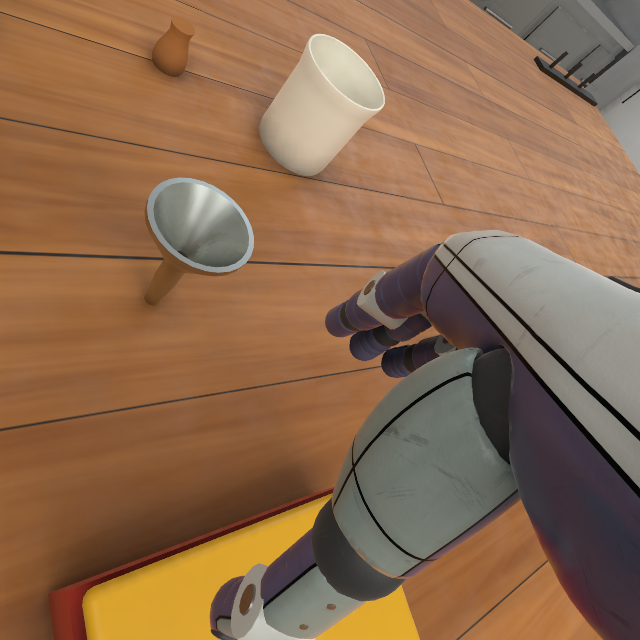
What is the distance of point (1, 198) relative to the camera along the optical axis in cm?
35.6

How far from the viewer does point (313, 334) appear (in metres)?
0.484

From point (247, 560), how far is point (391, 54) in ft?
3.229

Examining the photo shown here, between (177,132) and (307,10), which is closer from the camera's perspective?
(177,132)

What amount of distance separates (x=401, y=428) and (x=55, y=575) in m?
0.289

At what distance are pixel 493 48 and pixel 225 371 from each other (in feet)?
5.097

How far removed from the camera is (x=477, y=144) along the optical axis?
1.018 meters

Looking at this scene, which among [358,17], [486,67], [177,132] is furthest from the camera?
[486,67]

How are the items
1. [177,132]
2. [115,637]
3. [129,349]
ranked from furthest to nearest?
[177,132], [129,349], [115,637]

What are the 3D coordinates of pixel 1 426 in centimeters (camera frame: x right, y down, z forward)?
(-19.9, 6.7, 29.3)

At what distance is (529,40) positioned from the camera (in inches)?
120.46

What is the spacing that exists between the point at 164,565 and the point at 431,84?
3.451 ft

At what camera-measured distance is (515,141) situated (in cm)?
119.0

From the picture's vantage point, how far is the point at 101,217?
399 millimetres

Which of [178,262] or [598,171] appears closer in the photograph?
[178,262]

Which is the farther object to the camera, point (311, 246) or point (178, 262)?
point (311, 246)

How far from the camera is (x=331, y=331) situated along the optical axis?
0.203 metres

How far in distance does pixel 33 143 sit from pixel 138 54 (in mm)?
194

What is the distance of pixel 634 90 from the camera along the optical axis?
12.770ft

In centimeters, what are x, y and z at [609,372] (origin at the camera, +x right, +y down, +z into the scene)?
(3.8, 0.7, 6.1)

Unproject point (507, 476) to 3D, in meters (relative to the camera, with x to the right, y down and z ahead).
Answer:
(0.031, 0.026, 0.077)

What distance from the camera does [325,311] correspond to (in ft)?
1.670

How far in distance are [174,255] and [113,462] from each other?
0.150 m
